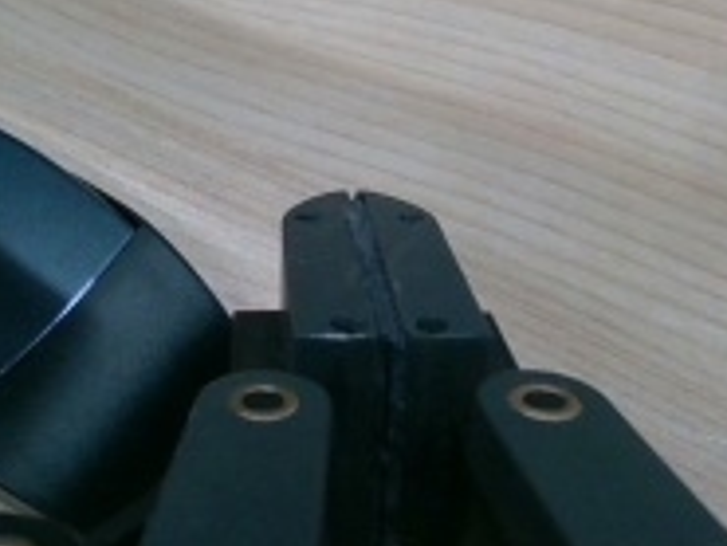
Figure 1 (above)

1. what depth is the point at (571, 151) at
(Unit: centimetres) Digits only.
16.4
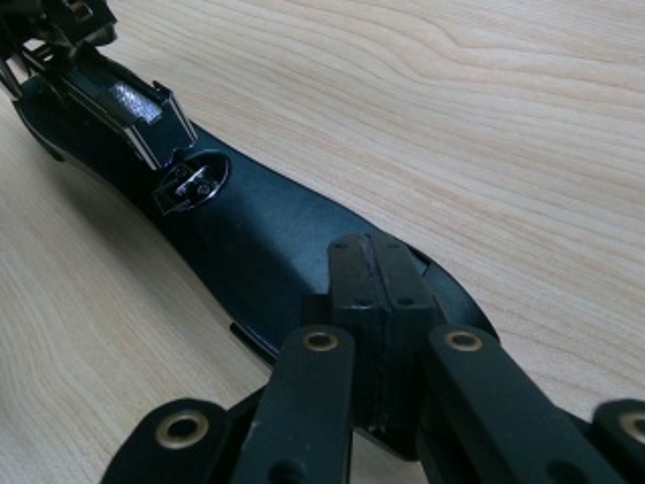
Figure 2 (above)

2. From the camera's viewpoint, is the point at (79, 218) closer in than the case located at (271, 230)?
No.
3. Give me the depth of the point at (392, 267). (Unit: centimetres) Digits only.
7.8
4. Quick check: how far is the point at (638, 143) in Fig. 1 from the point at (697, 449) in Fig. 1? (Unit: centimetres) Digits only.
6.0
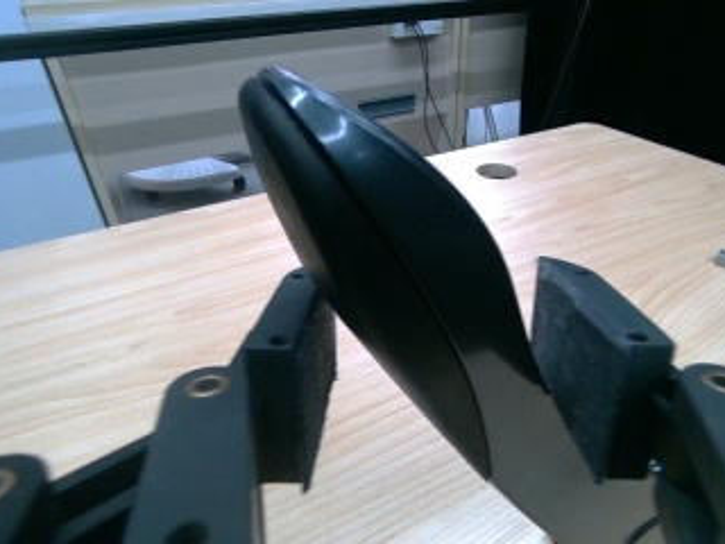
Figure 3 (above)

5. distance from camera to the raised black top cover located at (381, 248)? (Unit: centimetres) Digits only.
7.0
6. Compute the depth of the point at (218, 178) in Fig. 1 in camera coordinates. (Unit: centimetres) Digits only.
16.1
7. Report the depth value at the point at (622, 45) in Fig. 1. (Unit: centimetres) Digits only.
17.9
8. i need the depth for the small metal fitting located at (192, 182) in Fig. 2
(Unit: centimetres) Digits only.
15.2
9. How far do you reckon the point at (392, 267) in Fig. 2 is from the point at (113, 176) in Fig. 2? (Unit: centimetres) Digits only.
12.8
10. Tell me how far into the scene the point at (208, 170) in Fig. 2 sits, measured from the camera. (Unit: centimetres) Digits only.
15.4
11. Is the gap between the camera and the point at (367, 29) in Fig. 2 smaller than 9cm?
No.
